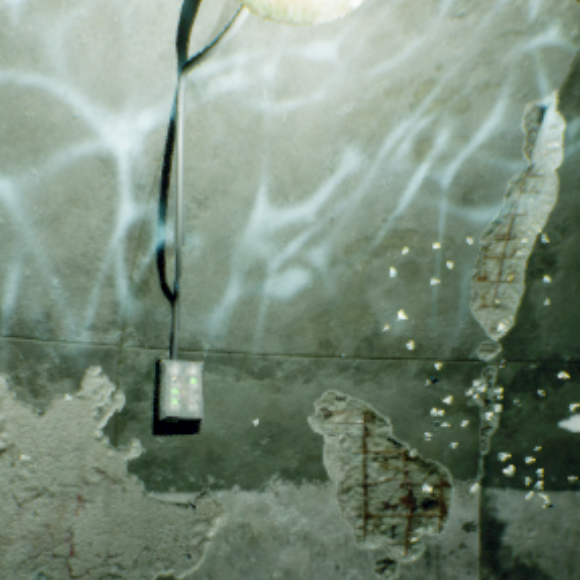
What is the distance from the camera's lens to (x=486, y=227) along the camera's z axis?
179 inches

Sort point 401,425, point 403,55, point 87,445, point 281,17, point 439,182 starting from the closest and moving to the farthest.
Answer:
point 281,17 < point 403,55 < point 87,445 < point 439,182 < point 401,425

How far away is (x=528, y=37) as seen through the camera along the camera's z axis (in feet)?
12.3

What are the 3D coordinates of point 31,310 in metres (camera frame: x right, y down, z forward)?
(-1.54, 0.15, 3.88)

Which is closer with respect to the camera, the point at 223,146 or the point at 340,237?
the point at 223,146

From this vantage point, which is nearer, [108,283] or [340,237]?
[108,283]

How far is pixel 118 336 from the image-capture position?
13.7ft

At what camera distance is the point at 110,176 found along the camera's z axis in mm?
3858

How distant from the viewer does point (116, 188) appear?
391 cm

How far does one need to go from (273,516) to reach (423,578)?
1.25 metres

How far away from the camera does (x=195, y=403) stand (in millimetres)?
4207

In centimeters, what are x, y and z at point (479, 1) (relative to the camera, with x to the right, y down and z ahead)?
(93, -135, 355)

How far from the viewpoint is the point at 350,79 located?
387 centimetres

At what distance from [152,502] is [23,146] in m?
2.28

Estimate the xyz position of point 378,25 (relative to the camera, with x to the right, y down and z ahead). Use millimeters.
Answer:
(445, -1279, 3631)

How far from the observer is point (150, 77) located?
3.61m

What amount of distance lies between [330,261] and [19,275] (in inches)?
77.6

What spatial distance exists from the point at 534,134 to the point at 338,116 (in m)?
1.22

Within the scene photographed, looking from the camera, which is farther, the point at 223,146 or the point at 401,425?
the point at 401,425

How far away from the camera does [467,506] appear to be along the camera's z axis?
4.67 meters

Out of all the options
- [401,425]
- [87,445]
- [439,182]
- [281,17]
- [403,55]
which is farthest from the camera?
[401,425]

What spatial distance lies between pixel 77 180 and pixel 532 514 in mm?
3894

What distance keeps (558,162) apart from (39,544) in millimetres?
4040
